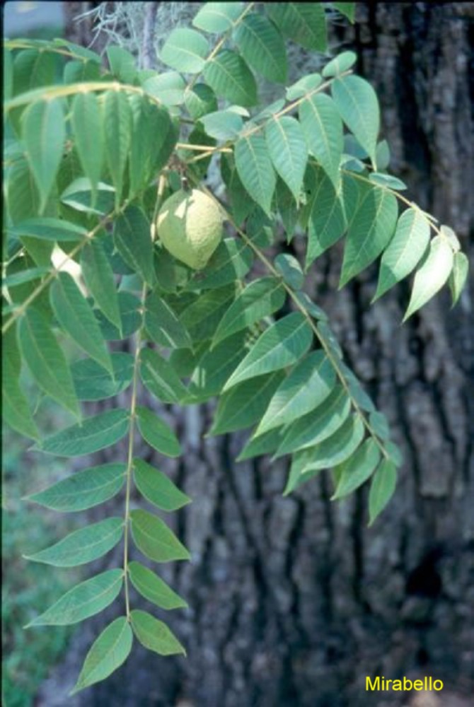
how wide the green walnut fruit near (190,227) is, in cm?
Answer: 4.4
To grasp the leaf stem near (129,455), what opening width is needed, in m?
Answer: 0.002
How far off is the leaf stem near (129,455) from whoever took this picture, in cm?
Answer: 112.3
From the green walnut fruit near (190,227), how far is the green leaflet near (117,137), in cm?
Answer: 11.2
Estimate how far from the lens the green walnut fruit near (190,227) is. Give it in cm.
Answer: 102.4
